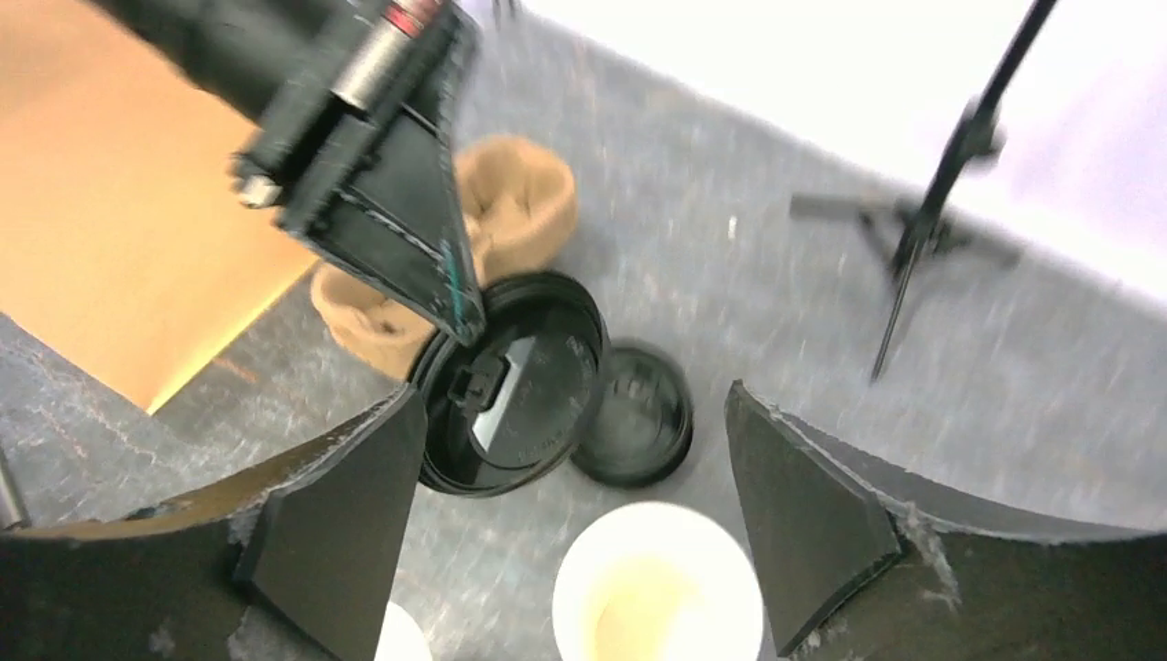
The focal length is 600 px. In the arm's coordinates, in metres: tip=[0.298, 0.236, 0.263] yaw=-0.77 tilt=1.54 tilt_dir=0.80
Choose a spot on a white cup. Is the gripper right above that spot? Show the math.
White cup: at (658, 595)
Spot straight below the gripper: (593, 566)
Gap right in the image ~ 0.027 m
Gap up in the image ~ -0.012 m
Image right, in the arm's axes = (cos(yaw), sin(yaw)) = (cos(-0.77), sin(-0.77)) = (0.718, -0.696)
Image up, in the arm's axes = (-sin(yaw), cos(yaw)) = (0.696, 0.718)
Move = gap right * image right + gap up * image up = 0.027 * (0.718, -0.696) + (-0.012) * (0.696, 0.718) = (0.011, -0.027) m
New position = tip + move = (0.298, 0.236) + (0.011, -0.027) = (0.309, 0.209) m
Distance to move = sqrt(0.011**2 + (-0.027)**2) = 0.029 m
Lined up (within 0.02 m)? 0.029 >= 0.02, so no
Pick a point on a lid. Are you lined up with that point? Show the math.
Lid: at (637, 439)
Spot straight below the gripper: (593, 566)
Gap right in the image ~ 0.029 m
Gap up in the image ~ 0.113 m
Image right, in the arm's axes = (cos(yaw), sin(yaw)) = (cos(-0.77), sin(-0.77)) = (0.718, -0.696)
Image up, in the arm's axes = (-sin(yaw), cos(yaw)) = (0.696, 0.718)
Move = gap right * image right + gap up * image up = 0.029 * (0.718, -0.696) + 0.113 * (0.696, 0.718) = (0.099, 0.061) m
New position = tip + move = (0.298, 0.236) + (0.099, 0.061) = (0.397, 0.297) m
Distance to move = sqrt(0.099**2 + 0.061**2) = 0.116 m
Lined up (within 0.02 m)? 0.116 >= 0.02, so no
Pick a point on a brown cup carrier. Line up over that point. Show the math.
Brown cup carrier: at (516, 182)
Spot straight below the gripper: (593, 566)
Gap right in the image ~ -0.061 m
Gap up in the image ~ 0.326 m
Image right, in the arm's axes = (cos(yaw), sin(yaw)) = (cos(-0.77), sin(-0.77)) = (0.718, -0.696)
Image up, in the arm's axes = (-sin(yaw), cos(yaw)) = (0.696, 0.718)
Move = gap right * image right + gap up * image up = -0.061 * (0.718, -0.696) + 0.326 * (0.696, 0.718) = (0.183, 0.277) m
New position = tip + move = (0.298, 0.236) + (0.183, 0.277) = (0.481, 0.513) m
Distance to move = sqrt(0.183**2 + 0.277**2) = 0.332 m
Lined up already (within 0.02 m)? 0.332 >= 0.02, so no
